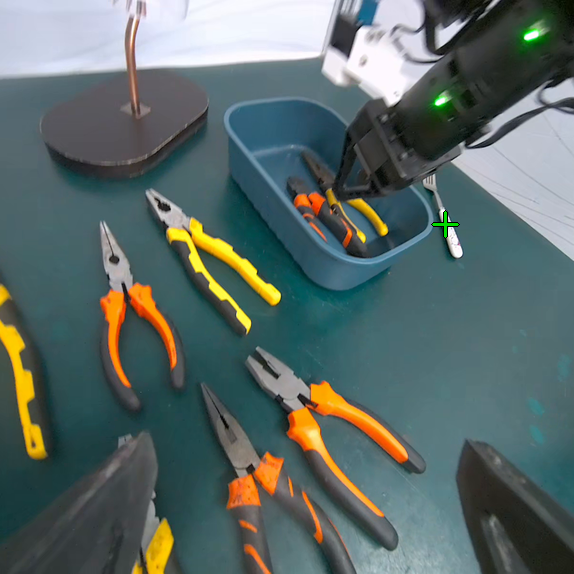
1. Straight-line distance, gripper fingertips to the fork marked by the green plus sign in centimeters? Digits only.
42.9
